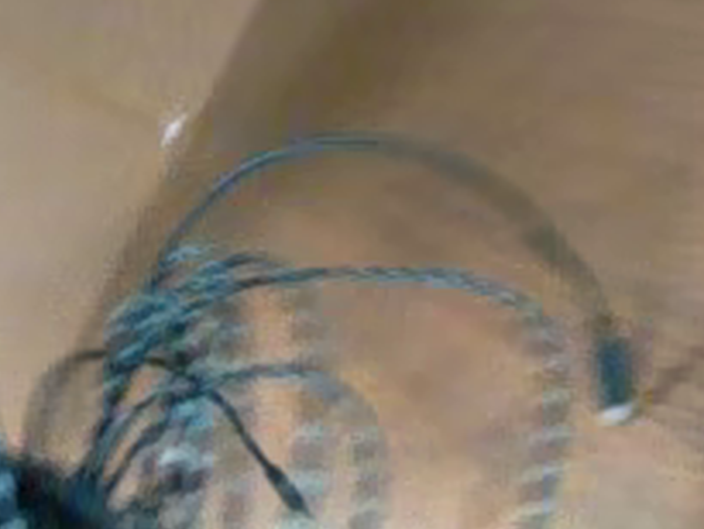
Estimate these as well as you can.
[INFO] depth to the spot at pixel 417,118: 0.611 metres
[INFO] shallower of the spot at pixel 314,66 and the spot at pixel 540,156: The spot at pixel 540,156
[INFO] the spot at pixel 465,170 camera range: 0.547 metres
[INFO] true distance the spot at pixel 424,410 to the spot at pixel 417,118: 0.188 metres
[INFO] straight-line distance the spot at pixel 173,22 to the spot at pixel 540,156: 0.481 metres
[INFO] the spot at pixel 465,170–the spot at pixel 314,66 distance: 0.248 metres
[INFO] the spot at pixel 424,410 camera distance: 0.490 metres
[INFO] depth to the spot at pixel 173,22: 0.899 metres
